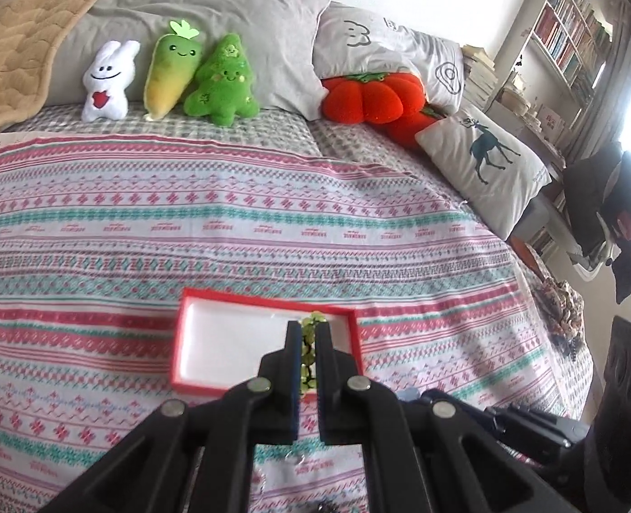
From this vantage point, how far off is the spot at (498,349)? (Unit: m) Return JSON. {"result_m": 0.384}
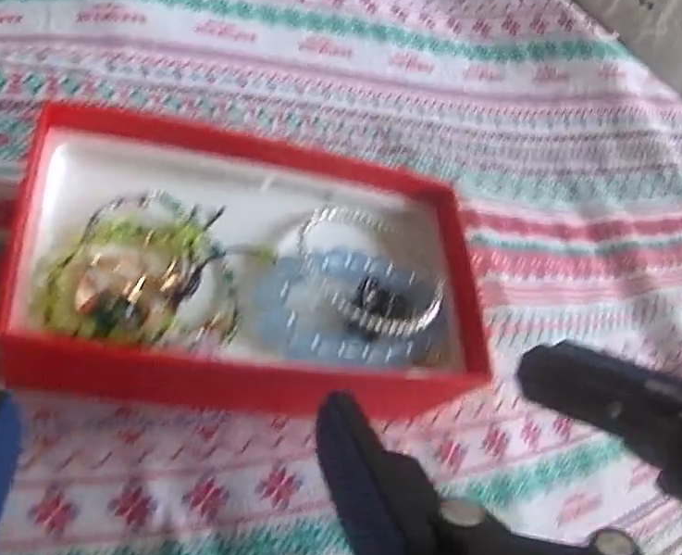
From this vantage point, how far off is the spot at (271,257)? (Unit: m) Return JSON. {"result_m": 0.219}
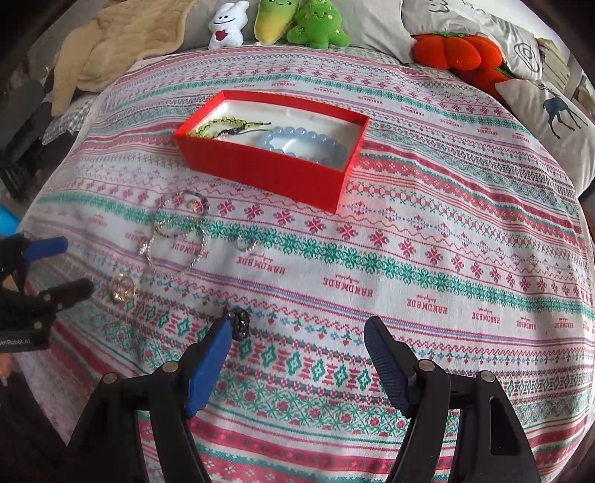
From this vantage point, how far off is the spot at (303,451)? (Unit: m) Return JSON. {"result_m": 0.118}
